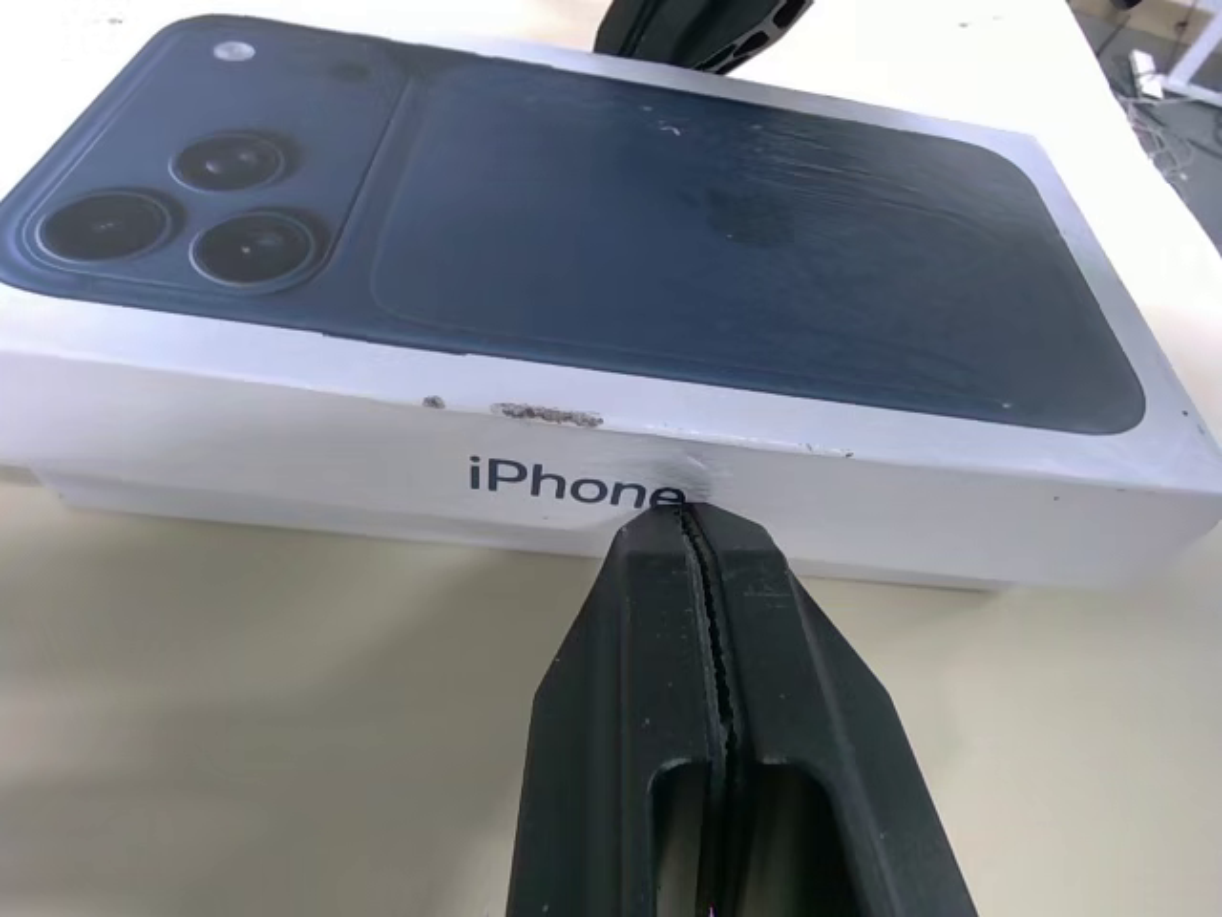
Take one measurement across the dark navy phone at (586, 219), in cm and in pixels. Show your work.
True size ~ 16.8 cm
Edges: (58, 143), (1091, 293)
Apparent size = sqrt((1091 - 58)**2 + (293 - 143)**2) = 1044 px
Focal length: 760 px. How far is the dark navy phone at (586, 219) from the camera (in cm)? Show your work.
Distance = focal length * true size / apparent size = 760 * 16.8 / 1044 = 12.2 cm
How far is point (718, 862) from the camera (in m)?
0.062
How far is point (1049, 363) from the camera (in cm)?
11.5
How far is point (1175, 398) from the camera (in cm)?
11.5
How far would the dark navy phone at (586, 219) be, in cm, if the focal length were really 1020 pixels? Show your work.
Distance = focal length * true size / apparent size = 1020 * 16.8 / 1044 = 16.4 cm
